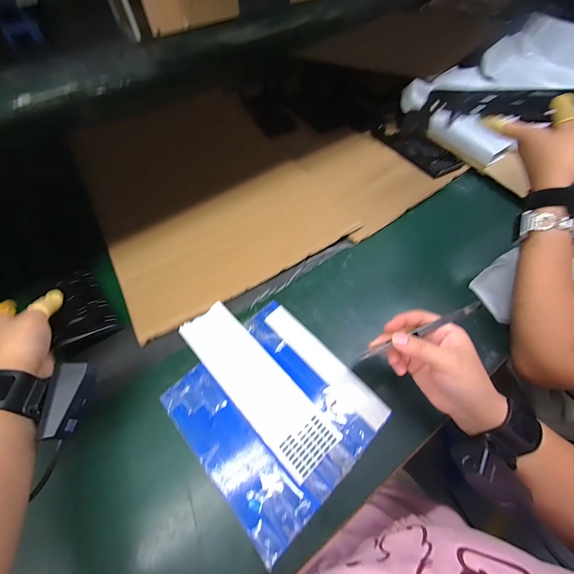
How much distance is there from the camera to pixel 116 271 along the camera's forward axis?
0.442 m

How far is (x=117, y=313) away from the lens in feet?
1.294

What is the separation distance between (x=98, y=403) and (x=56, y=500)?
0.297 feet

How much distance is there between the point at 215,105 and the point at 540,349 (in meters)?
0.665

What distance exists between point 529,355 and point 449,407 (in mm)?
151

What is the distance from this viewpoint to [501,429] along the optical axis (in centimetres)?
25.3

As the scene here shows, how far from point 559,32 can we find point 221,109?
2.807 feet

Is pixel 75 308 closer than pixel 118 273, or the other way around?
pixel 75 308

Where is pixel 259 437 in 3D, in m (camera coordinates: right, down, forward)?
(-0.030, 0.168, 0.310)

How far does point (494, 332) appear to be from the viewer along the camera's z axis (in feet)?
1.254

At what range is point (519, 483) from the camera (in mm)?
246

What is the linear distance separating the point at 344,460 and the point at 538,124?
0.476 m

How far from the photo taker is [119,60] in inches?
36.32

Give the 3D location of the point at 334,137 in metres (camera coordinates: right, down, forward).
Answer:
(0.107, -0.337, 0.629)

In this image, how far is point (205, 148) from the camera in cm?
57.1

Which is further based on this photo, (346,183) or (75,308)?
(346,183)

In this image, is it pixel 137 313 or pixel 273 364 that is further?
pixel 137 313

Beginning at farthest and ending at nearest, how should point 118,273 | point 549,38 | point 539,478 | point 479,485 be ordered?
point 549,38 > point 118,273 > point 539,478 > point 479,485

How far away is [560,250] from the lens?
31.1 cm

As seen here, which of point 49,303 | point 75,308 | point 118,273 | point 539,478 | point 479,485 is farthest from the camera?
point 118,273

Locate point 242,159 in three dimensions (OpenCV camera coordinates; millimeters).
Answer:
(-93, -268, 583)

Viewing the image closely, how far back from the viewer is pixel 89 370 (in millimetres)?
285

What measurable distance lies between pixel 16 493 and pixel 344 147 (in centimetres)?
68.5
